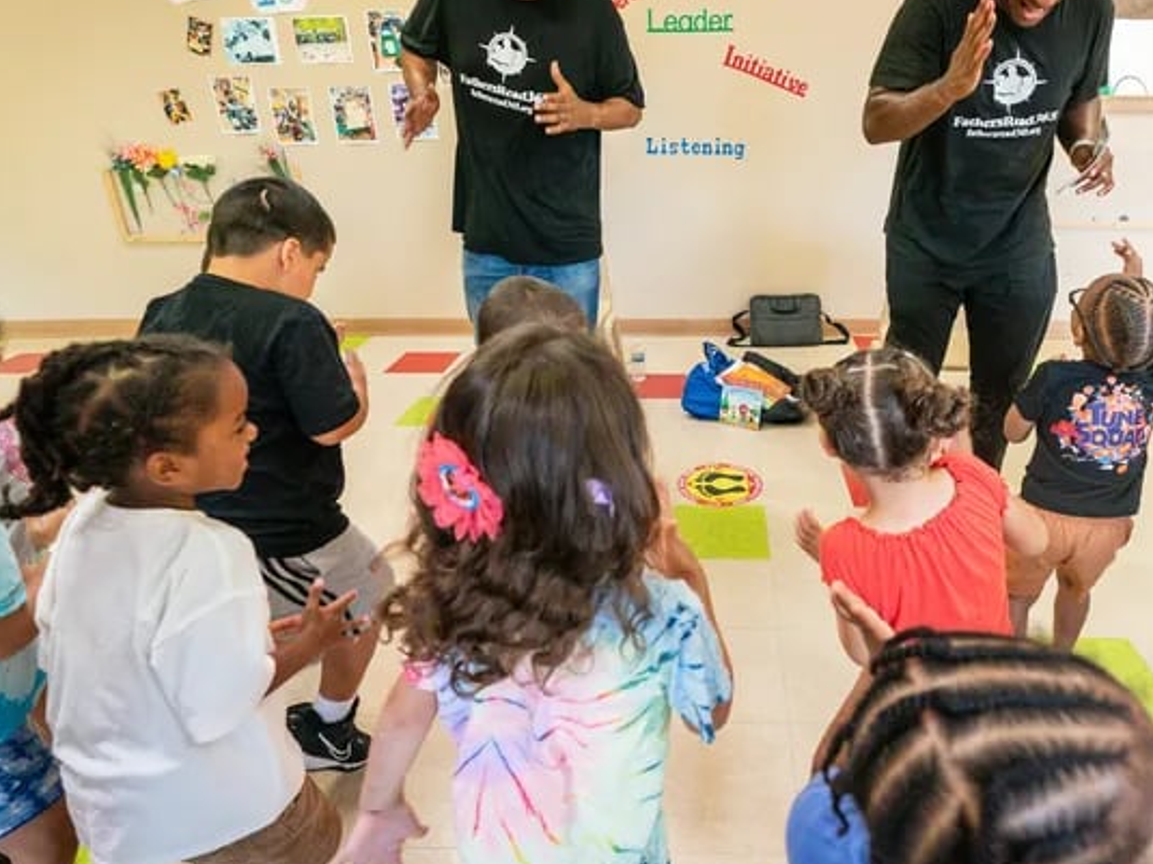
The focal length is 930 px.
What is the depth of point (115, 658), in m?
1.21
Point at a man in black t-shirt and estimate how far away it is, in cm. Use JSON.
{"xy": [992, 141], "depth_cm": 223.1}
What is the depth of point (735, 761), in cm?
201.4
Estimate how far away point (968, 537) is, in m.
1.46
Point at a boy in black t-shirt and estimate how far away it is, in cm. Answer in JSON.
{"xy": [289, 432], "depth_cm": 174.5}
